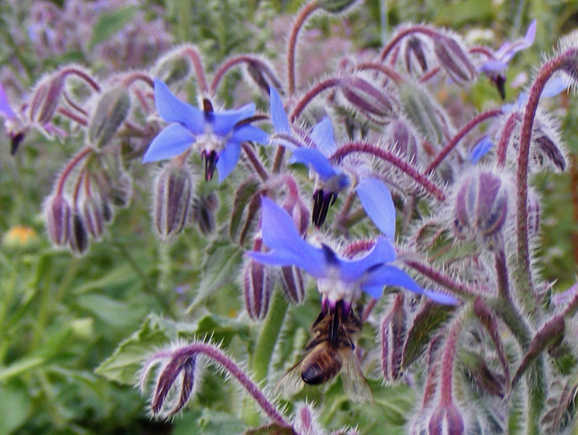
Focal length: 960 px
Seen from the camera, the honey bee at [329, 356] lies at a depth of 12 centimetres.
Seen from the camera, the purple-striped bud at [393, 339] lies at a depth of 13 centimetres.
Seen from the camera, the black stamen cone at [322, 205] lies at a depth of 13 centimetres.
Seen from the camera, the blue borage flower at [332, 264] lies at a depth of 12 centimetres.
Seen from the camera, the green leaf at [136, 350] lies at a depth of 17 centimetres.
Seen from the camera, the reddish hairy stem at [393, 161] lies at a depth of 13 centimetres.
